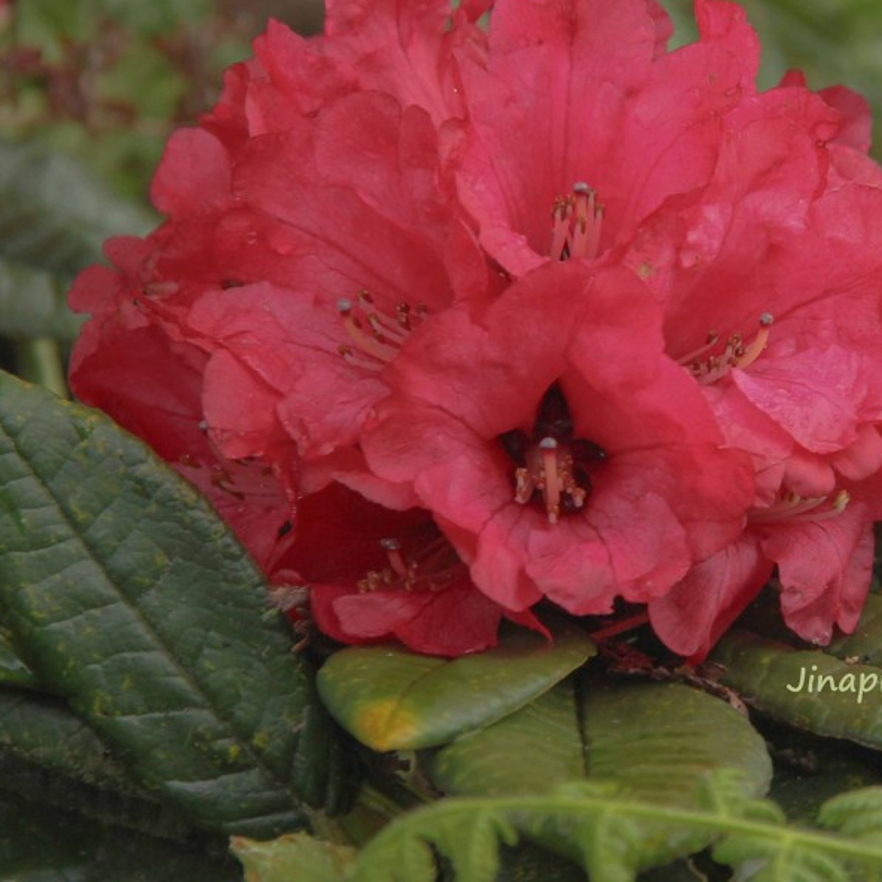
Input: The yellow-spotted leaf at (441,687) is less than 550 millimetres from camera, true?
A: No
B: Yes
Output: B
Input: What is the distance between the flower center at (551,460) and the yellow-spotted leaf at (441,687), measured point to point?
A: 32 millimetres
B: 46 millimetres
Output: A
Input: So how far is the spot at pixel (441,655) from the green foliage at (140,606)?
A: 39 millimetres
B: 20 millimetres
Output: A
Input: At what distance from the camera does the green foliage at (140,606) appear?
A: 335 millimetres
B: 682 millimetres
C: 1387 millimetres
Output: A
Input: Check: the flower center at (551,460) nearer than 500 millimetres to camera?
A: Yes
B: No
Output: A
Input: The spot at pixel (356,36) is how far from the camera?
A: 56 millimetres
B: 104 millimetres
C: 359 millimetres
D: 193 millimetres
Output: C
